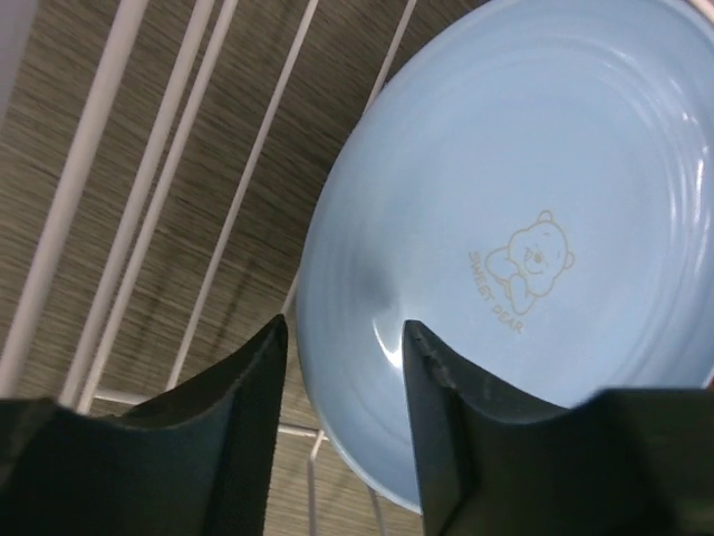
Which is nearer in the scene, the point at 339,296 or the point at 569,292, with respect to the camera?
the point at 339,296

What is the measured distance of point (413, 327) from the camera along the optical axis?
5.13 inches

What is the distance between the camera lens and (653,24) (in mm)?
148

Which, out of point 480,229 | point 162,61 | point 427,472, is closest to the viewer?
point 427,472

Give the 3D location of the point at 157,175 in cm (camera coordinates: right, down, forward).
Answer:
(-7.0, -3.3, 15.2)

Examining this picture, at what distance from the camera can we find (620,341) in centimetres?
19.5

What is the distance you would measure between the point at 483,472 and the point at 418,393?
2.04 inches

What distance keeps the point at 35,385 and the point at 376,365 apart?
124mm

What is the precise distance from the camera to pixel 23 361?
0.15m

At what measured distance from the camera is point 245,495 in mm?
89

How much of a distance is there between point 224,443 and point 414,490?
0.336 feet

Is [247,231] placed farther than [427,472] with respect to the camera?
Yes

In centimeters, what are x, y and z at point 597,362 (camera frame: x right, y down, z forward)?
(10.8, 4.1, 19.6)

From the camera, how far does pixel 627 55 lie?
153 mm

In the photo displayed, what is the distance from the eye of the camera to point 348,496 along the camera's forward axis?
0.22 meters

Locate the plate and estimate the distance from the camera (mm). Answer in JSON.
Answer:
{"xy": [524, 168], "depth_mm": 164}

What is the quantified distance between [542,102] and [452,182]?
44 millimetres

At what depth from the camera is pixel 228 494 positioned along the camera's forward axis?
2.99 inches
